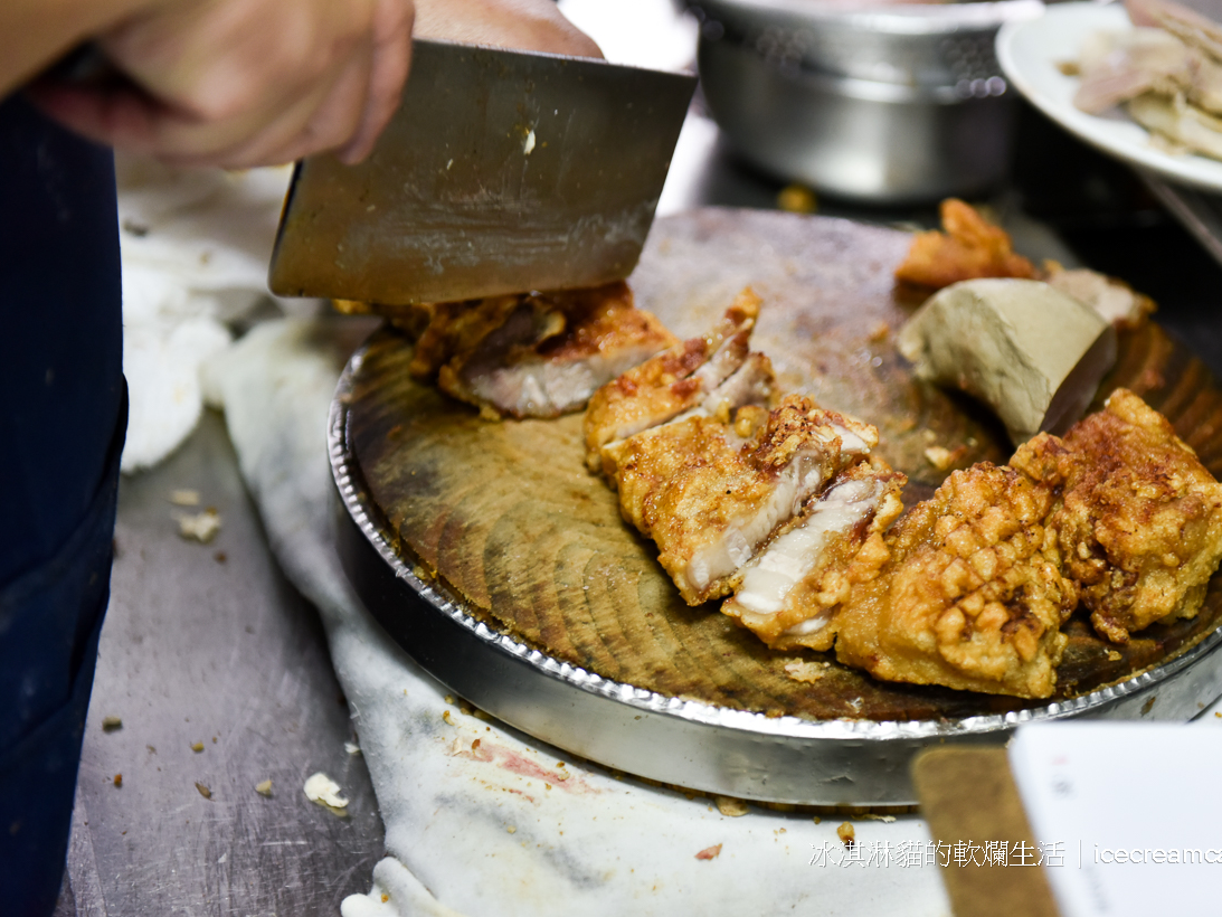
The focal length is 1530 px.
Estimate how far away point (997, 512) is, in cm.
63.5
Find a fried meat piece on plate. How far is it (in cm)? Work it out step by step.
Position in the image: (527, 344)
Edges: (340, 310), (675, 341)
Size in pixels = √((675 − 340)² + (341 − 310)²) = 336 px
Real size ≈ 16.3 cm
Distance from the camera = focal length × real size / size in pixels = 1530 × 16.3 / 336 = 74.2 cm
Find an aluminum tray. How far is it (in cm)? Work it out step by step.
Position in the image: (716, 728)
Edges: (372, 614), (1195, 714)
Size in pixels = √((1195 − 372)² + (714 − 614)²) = 829 px
Real size ≈ 33.7 cm
Distance from the camera = focal length × real size / size in pixels = 1530 × 33.7 / 829 = 62.2 cm
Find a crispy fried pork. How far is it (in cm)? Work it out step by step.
Position in the image: (927, 565)
Edges: (589, 462), (1208, 576)
Size in pixels = √((1208 − 589)² + (576 − 462)²) = 629 px
Real size ≈ 26.6 cm
Distance from the camera = focal length × real size / size in pixels = 1530 × 26.6 / 629 = 64.7 cm
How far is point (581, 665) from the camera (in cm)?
62.2
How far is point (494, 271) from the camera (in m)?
0.705
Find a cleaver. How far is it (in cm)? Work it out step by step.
Position in the image: (488, 182)
Edges: (273, 254), (685, 114)
Size in pixels = √((685 − 273)² + (254 − 114)²) = 435 px
Real size ≈ 19.0 cm
Distance from the camera = focal length × real size / size in pixels = 1530 × 19.0 / 435 = 66.8 cm
